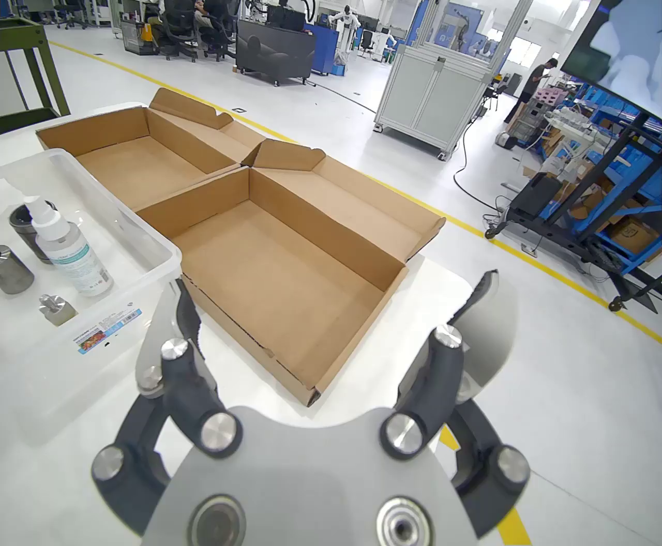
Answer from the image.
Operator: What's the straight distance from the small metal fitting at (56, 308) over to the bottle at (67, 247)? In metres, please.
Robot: 0.067
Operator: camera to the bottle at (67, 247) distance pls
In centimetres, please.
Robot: 24.6
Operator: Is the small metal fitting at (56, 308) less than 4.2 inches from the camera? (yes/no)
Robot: No
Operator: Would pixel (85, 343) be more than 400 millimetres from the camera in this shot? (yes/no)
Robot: No
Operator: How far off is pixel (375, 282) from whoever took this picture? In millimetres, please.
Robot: 395
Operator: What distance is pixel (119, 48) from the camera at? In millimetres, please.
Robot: 3335
